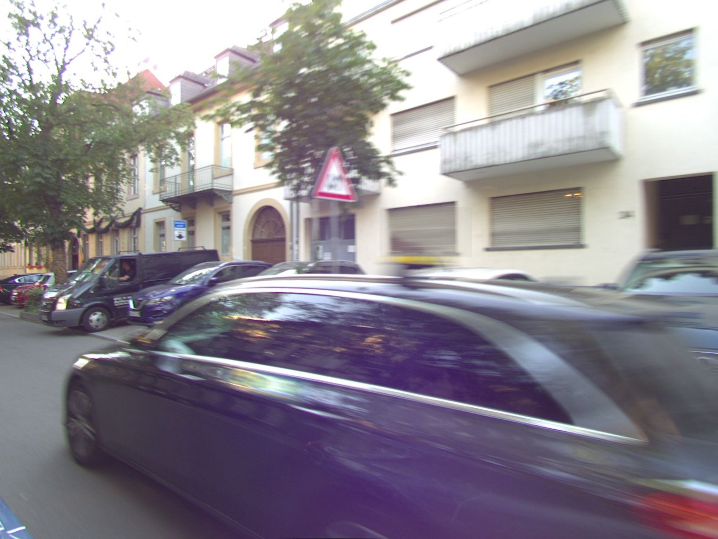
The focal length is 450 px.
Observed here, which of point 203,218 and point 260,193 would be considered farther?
point 203,218

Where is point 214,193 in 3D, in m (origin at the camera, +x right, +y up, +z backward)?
(-5.83, 2.96, -17.69)

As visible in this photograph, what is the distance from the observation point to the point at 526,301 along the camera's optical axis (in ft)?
5.15

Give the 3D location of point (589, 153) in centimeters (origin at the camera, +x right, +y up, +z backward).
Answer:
(462, 225, -926)

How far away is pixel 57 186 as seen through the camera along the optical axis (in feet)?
46.7

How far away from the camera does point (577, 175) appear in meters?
10.2

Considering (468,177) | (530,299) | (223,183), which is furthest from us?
(223,183)

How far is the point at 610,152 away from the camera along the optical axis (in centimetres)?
929

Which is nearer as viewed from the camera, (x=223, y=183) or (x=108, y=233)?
(x=223, y=183)

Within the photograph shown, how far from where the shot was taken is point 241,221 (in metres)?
17.8

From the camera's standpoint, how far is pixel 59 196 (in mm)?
15241

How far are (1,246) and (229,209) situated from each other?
14.4 meters

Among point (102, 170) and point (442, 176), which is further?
point (102, 170)

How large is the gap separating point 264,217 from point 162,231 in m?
7.01

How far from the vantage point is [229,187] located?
18.4 meters

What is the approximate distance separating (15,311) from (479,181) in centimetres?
1931

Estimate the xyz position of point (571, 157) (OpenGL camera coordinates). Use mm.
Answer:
(4359, 2224, -9440)

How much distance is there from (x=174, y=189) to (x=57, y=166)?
547 centimetres

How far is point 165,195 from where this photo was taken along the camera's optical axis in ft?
71.5

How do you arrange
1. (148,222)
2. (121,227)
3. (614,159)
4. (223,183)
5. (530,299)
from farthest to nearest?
(121,227), (148,222), (223,183), (614,159), (530,299)

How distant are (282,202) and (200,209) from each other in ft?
18.1

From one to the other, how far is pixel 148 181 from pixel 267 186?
33.2 feet

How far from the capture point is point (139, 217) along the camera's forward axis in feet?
77.6
